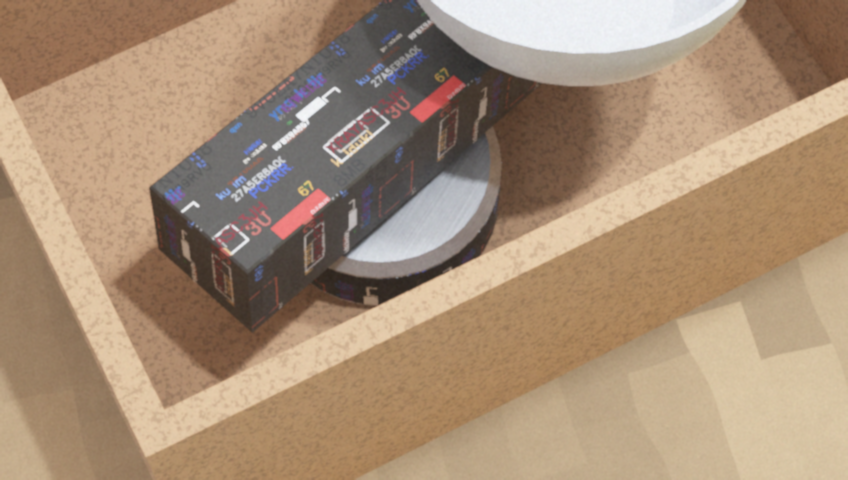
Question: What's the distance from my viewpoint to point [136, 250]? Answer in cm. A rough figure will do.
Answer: ~71 cm.

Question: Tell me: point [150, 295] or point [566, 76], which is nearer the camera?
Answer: Point [566, 76].

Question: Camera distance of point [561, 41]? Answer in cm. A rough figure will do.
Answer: ~65 cm.

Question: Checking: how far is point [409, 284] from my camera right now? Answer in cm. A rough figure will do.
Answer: ~68 cm.

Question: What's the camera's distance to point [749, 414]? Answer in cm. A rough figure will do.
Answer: ~69 cm.

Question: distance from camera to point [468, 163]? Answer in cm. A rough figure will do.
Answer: ~69 cm.

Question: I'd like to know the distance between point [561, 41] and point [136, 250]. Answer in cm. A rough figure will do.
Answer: ~18 cm.

